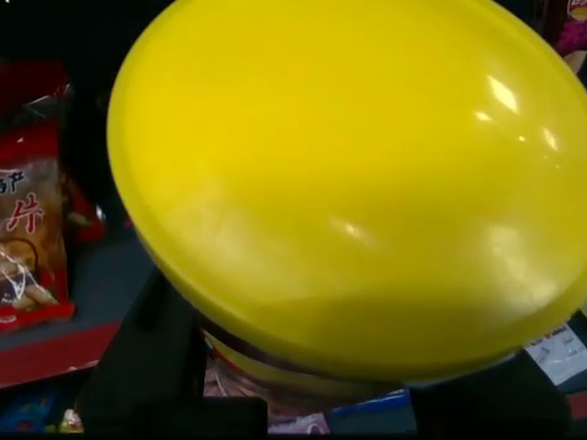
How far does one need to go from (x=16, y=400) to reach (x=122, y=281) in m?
0.602

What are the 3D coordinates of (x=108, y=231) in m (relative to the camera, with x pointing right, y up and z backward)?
(-0.260, -0.017, -0.538)

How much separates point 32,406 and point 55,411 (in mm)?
59

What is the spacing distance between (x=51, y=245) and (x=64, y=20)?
12.02 inches

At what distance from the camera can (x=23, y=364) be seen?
391 millimetres

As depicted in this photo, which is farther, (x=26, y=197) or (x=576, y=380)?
(x=576, y=380)

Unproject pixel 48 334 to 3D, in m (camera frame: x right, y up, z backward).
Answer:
(-0.259, -0.121, -0.397)

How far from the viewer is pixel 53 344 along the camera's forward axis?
0.391m

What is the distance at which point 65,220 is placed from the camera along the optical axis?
520 millimetres

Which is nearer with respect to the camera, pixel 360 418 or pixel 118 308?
pixel 118 308

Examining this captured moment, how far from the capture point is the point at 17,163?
47.4 centimetres

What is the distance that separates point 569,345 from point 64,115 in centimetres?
89.1

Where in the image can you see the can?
(367, 183)

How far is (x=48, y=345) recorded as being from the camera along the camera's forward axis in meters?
0.391

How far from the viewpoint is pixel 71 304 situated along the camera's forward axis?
410 millimetres

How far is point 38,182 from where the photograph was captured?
0.467 m

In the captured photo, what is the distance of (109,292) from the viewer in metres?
0.430

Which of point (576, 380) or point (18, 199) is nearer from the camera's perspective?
point (18, 199)
